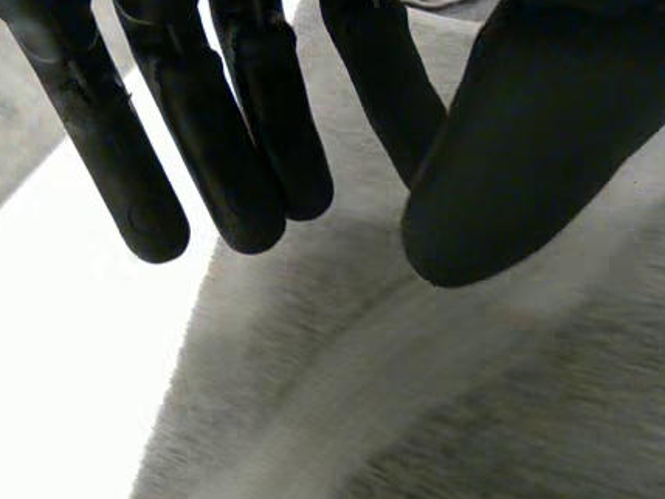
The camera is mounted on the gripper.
In the real scene, pixel (22, 76) and pixel (3, 247) are separated by 27.1 cm, point to point.
The picture puts pixel (22, 76) at a depth of 76.6 cm.
Weighing pixel (3, 247) against pixel (16, 72) for camera distance, the nearer is pixel (3, 247).
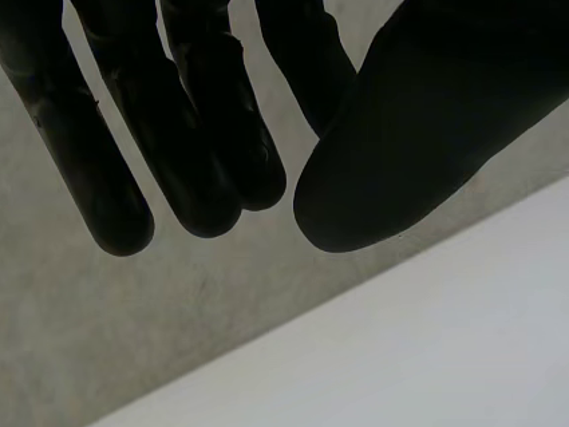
In the real scene, pixel (532, 133) and pixel (479, 320) are separated by 39.8 cm, point to point.
The picture puts pixel (354, 311) at a depth of 67.1 cm.
Weighing pixel (545, 359) against pixel (372, 22) for camera distance, the nearer is pixel (545, 359).
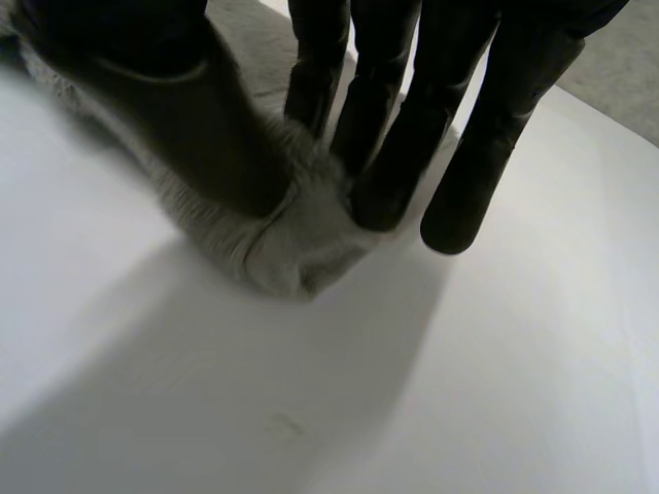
In the real scene, pixel (100, 456) and pixel (141, 421) are separated by 1.0 cm, point to point.
The picture puts pixel (100, 456) at a depth of 9.1 cm.
Weighing pixel (624, 121) against pixel (141, 421) for camera distance, the nearer is pixel (141, 421).
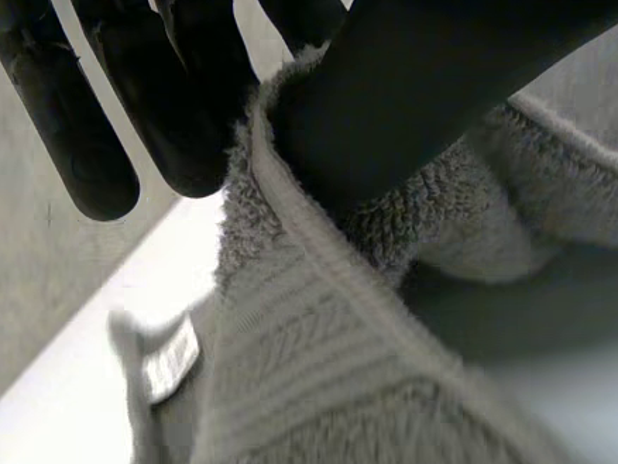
In the real scene, pixel (199, 213) and pixel (71, 444) are separated by 27.2 cm, point to point.
The picture puts pixel (99, 313) at a depth of 59.9 cm.
Weighing pixel (201, 217) against pixel (157, 306) for camera distance, the nearer is pixel (157, 306).
